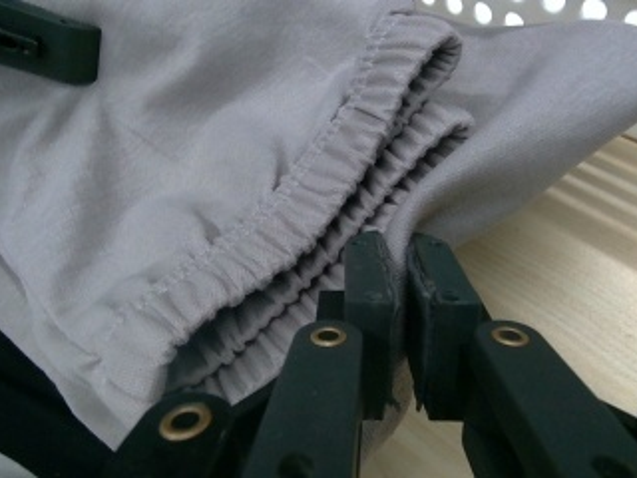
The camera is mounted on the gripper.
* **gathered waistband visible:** yes
